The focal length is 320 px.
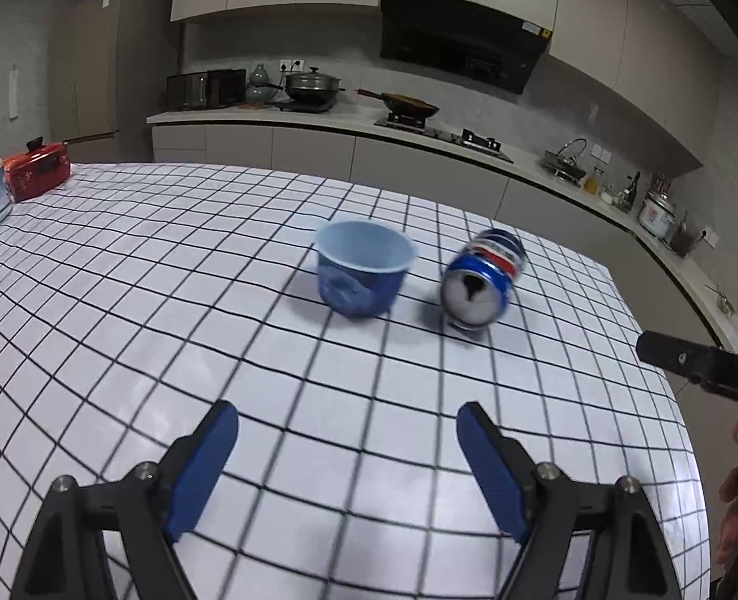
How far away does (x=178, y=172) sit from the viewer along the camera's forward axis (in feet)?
1.538

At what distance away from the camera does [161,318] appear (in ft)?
0.712

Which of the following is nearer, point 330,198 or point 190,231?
point 190,231

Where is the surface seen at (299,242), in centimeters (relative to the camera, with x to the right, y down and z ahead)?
(-7.4, -6.2, 33.6)

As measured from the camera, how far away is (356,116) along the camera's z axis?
1.583 m

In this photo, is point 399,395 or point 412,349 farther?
point 412,349

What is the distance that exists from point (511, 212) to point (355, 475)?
5.434 feet

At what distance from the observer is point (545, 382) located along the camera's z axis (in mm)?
241

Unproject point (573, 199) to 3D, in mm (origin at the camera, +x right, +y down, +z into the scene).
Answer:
(1089, -542, 1394)

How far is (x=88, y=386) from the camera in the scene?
0.154 m

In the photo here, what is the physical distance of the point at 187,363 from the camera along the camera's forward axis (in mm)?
192

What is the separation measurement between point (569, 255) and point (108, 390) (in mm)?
630

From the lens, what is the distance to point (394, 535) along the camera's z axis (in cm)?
13.5

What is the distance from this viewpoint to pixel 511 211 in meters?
1.521

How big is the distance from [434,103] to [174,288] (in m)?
2.014

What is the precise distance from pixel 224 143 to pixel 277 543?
1883 millimetres

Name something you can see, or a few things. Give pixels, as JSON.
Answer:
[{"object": "black knob", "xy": [35, 143]}]
